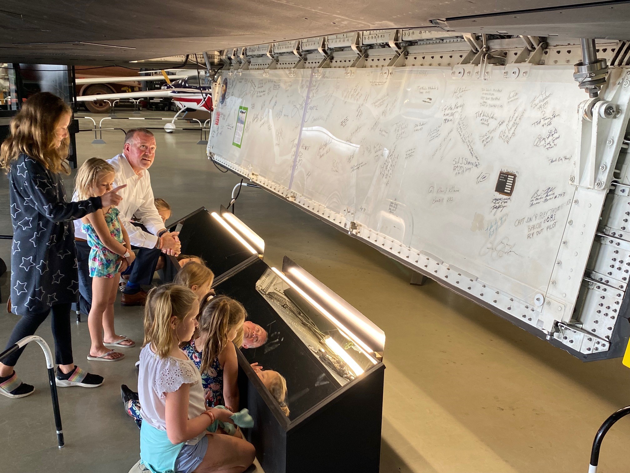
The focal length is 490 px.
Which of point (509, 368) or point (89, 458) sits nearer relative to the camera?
point (89, 458)

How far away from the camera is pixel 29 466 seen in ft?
8.68

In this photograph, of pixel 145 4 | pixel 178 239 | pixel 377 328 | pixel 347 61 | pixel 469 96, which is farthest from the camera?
pixel 347 61

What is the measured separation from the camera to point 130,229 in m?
4.22

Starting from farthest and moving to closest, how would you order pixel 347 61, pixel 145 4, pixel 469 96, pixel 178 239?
pixel 347 61
pixel 178 239
pixel 469 96
pixel 145 4

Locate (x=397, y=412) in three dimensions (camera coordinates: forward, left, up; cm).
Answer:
(336, -56, -121)

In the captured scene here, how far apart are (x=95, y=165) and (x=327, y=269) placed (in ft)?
11.2

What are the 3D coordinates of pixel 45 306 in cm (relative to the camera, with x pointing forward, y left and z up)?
(299, 165, -43)

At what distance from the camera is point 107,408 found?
10.5 feet

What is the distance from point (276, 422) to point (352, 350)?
517 millimetres

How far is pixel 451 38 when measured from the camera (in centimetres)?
391

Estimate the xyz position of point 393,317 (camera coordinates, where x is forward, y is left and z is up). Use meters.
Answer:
(4.84, -0.78, -0.80)

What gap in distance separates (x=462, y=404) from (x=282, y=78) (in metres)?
5.34

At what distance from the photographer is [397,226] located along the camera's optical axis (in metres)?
4.30

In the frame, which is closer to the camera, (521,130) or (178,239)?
(521,130)

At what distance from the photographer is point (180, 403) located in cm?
219

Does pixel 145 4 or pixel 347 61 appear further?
pixel 347 61

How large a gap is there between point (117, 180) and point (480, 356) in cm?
343

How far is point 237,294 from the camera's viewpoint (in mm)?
3715

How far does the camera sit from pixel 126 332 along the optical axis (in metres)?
4.26

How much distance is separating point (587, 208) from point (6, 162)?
344cm

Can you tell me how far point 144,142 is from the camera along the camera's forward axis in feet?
13.4

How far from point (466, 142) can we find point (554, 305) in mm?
1372
